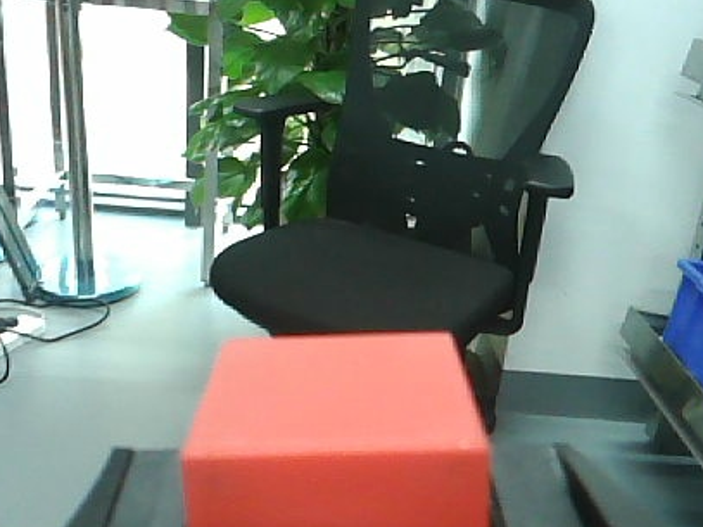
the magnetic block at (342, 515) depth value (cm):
9
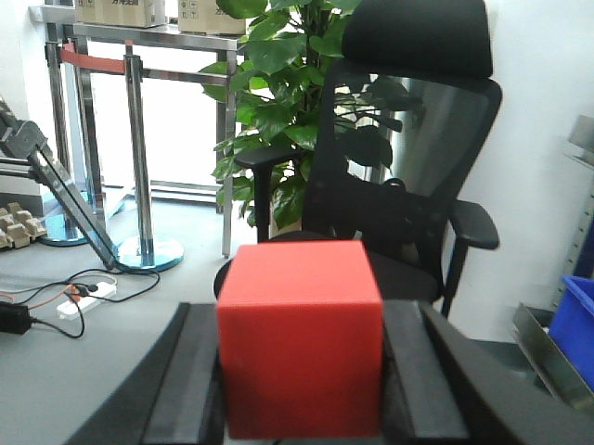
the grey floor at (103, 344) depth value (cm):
154
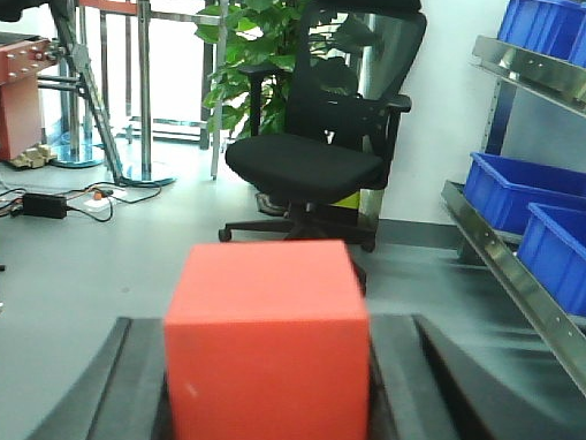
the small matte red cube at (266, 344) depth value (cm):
9
